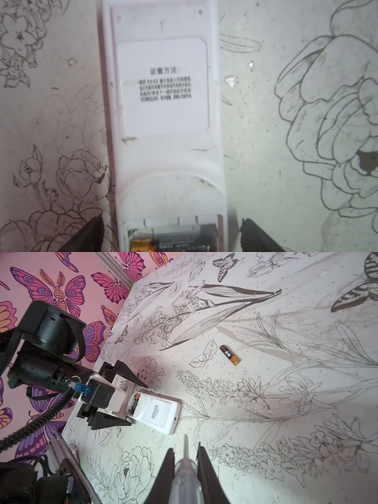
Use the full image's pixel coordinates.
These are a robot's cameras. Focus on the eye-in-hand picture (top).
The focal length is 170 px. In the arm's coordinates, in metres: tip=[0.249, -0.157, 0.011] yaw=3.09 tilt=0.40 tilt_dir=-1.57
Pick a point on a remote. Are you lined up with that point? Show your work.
Remote: at (164, 156)
Going straight down, the gripper lands at: (169, 228)
Gap right in the picture ≈ -0.002 m
Gap up in the picture ≈ 0.041 m
Picture right, in the arm's axes = (cos(yaw), sin(yaw)) = (cos(3.09), sin(3.09)) = (-0.999, 0.052)
Picture up, in the arm's axes = (-sin(yaw), cos(yaw)) = (-0.052, -0.999)
Move = gap right × picture right + gap up × picture up = -0.002 × (-0.999, 0.052) + 0.041 × (-0.052, -0.999) = (0.000, -0.041) m
Goal = tip + move = (0.249, -0.157) + (0.000, -0.041) = (0.249, -0.198) m
Distance to move = √(0.000² + (-0.041)²) = 0.041 m
Lined up (within 0.02 m)? 0.041 ≥ 0.02, so no
